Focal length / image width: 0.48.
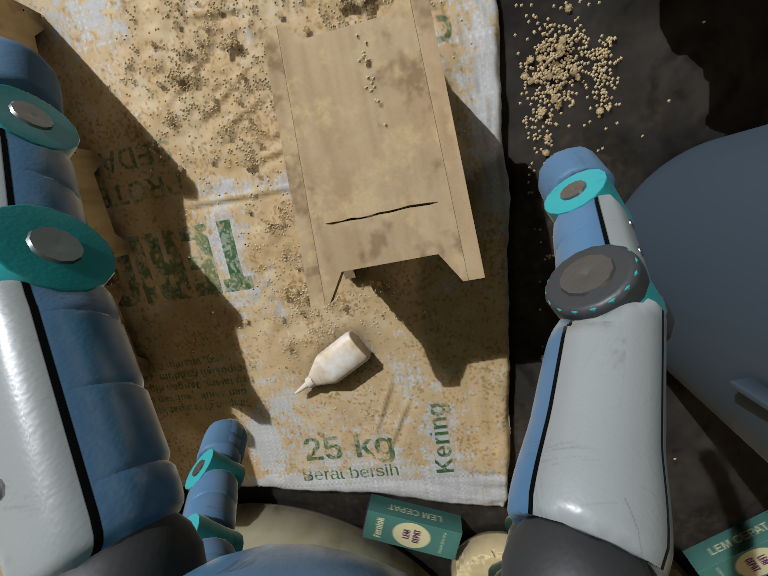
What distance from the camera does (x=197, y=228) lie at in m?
0.357

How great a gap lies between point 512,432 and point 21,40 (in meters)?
0.553

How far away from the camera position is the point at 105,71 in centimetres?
33.2

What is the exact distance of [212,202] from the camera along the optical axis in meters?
0.349

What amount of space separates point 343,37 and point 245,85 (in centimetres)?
14.1

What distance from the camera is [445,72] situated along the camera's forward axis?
0.989 ft

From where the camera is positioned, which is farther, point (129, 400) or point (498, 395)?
point (498, 395)

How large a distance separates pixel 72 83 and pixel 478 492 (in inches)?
21.41

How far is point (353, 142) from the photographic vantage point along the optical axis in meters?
0.224

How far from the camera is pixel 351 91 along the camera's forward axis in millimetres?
220

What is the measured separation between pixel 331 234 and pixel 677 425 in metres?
0.373

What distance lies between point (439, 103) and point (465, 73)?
0.113 metres

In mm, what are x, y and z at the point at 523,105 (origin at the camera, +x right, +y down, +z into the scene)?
(114, -149, 311)

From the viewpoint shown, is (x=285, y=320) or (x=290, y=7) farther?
(x=285, y=320)

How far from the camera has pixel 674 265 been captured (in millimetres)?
225

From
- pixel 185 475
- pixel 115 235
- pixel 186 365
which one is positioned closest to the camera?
pixel 115 235

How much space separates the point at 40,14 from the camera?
326mm

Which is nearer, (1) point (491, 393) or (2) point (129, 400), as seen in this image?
(2) point (129, 400)

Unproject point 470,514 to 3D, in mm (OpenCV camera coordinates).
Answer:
(94, 246, 413)

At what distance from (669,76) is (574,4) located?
0.092 meters

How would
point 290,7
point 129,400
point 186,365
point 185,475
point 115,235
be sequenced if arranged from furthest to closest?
point 185,475
point 186,365
point 115,235
point 290,7
point 129,400

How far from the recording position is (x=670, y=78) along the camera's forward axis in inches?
11.58

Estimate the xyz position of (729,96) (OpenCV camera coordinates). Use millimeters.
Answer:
(265, -147, 292)
